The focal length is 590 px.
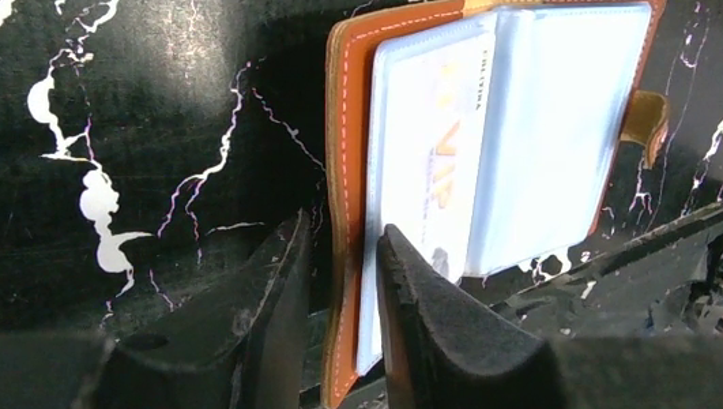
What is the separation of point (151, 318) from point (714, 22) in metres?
0.260

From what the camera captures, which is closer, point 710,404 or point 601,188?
point 710,404

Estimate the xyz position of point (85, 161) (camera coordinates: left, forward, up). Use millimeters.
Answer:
(62, 130, 10)

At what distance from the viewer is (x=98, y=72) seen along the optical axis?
0.403 feet

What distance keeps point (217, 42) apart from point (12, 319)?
8.0 cm

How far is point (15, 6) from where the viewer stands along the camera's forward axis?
0.109 m

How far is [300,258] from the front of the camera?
0.131 meters

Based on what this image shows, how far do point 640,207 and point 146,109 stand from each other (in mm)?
247

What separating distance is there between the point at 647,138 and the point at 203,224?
0.556 feet

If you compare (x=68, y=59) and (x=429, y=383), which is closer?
(x=429, y=383)

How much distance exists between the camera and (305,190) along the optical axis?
0.169 m

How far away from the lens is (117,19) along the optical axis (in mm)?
120

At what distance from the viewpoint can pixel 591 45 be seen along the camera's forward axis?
190mm

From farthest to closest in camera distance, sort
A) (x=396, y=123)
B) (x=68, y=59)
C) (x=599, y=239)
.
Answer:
1. (x=599, y=239)
2. (x=396, y=123)
3. (x=68, y=59)

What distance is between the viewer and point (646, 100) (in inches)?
8.73

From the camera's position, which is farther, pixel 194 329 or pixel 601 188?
pixel 601 188

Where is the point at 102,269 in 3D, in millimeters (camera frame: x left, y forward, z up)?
(63, 144, -16)

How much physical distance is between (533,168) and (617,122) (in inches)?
1.77

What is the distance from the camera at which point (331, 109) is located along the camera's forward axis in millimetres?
129

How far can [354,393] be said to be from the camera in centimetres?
22.8

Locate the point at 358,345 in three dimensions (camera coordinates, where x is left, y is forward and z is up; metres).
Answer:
(0.001, 0.166, -0.039)

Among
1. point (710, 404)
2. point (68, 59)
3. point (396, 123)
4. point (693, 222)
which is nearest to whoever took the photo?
point (710, 404)

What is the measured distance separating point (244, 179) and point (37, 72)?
0.056m
